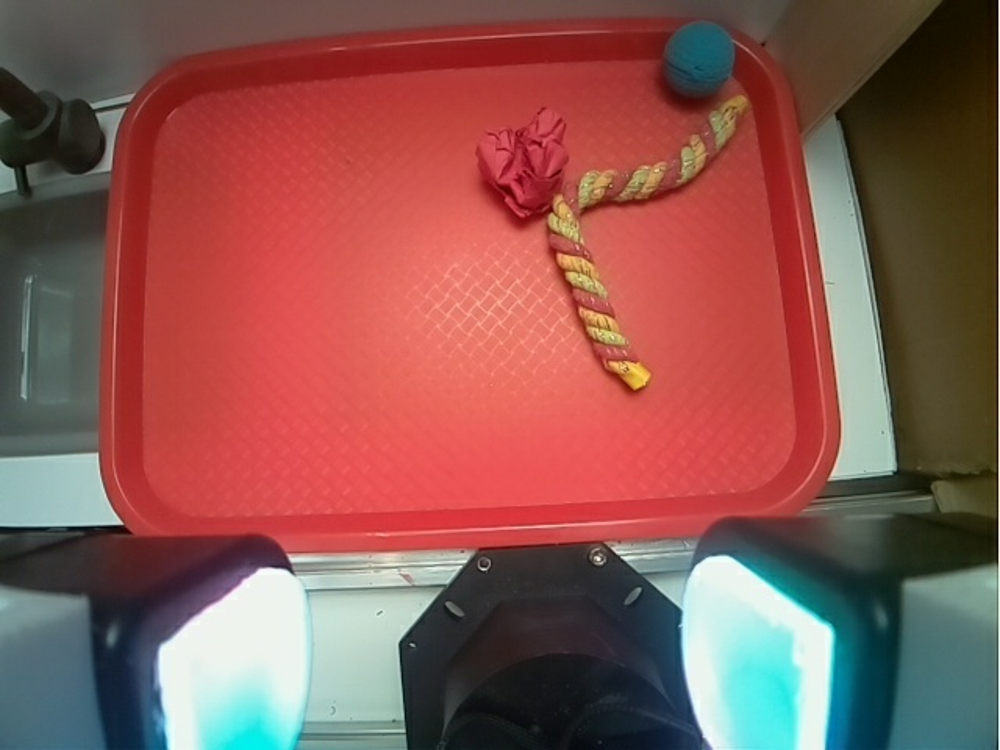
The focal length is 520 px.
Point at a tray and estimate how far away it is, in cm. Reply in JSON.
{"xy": [313, 344], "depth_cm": 29.3}
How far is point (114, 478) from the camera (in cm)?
27.8
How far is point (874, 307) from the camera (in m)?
0.288
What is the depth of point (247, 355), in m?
0.293
